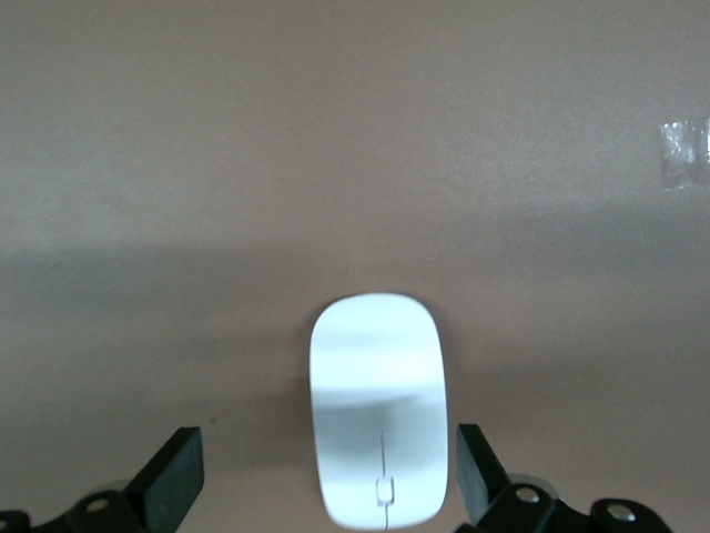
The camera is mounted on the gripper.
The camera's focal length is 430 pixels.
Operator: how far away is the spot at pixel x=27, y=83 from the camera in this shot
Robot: Somewhere near 6.9 inches.
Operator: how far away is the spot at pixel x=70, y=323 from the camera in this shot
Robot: Somewhere near 7.5 inches.
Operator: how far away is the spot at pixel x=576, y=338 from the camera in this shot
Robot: Somewhere near 7.7 inches.
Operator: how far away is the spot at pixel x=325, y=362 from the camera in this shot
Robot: Somewhere near 7.1 inches.
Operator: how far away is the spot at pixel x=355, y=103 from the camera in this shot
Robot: Somewhere near 7.1 inches.
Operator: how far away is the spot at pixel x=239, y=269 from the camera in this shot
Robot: Somewhere near 7.4 inches.
